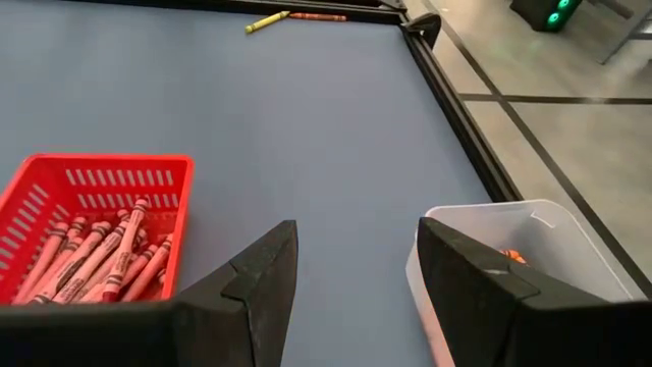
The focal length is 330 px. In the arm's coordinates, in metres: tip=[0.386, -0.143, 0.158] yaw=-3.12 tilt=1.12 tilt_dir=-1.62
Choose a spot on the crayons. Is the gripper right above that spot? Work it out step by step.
Crayons: pixel (87, 259)
Going straight down, the gripper lands: below the image
Error right in the image ~ -0.159 m
Error up in the image ~ 0.056 m
Image right, in the arm's axes = (cos(yaw), sin(yaw)) = (cos(-3.12), sin(-3.12)) = (-1.000, -0.022)
Image up, in the arm's axes = (-sin(yaw), cos(yaw)) = (0.022, -1.000)
Move = error right * image right + error up * image up = -0.159 * (-1.000, -0.022) + 0.056 * (0.022, -1.000) = (0.160, -0.053) m
Target = tip + move = (0.386, -0.143) + (0.160, -0.053) = (0.546, -0.196) m
Distance to move = sqrt(0.160**2 + (-0.053)**2) = 0.169 m
Lined up (within 0.02 m)? 0.169 >= 0.02, so no
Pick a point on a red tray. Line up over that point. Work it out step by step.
Red tray: pixel (97, 178)
Going straight down, the gripper lands: below the image
Error right in the image ~ -0.171 m
Error up in the image ~ 0.113 m
Image right, in the arm's axes = (cos(yaw), sin(yaw)) = (cos(-3.12), sin(-3.12)) = (-1.000, -0.022)
Image up, in the arm's axes = (-sin(yaw), cos(yaw)) = (0.022, -1.000)
Move = error right * image right + error up * image up = -0.171 * (-1.000, -0.022) + 0.113 * (0.022, -1.000) = (0.173, -0.109) m
Target = tip + move = (0.386, -0.143) + (0.173, -0.109) = (0.559, -0.252) m
Distance to move = sqrt(0.173**2 + (-0.109)**2) = 0.204 m
Already lined up (within 0.02 m)? 0.204 >= 0.02, so no
